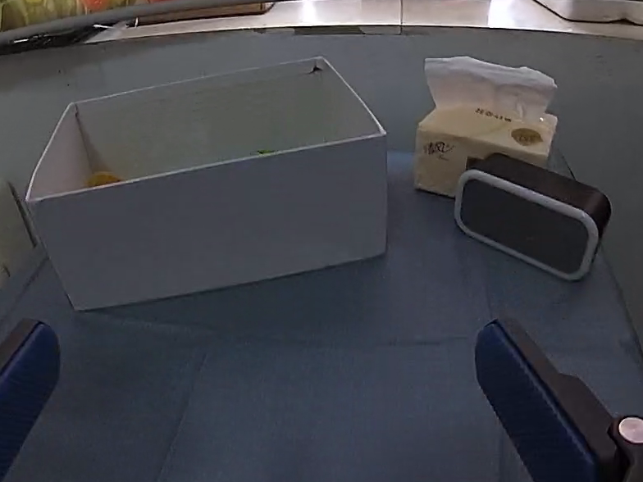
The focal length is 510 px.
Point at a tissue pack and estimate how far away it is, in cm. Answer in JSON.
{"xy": [450, 135], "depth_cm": 45.7}
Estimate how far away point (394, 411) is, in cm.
29.9
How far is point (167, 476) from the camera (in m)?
0.276
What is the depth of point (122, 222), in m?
0.375
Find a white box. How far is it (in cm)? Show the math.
Location: (254, 176)
Opposite edges: (32, 217), (386, 149)
Size in the image = √((386 − 32)² + (217 − 149)²) = 360 px
Physical size ≈ 27.8 cm
Depth = focal length × physical size ÷ size in the image = 510 × 27.8 ÷ 360 = 39.4 cm
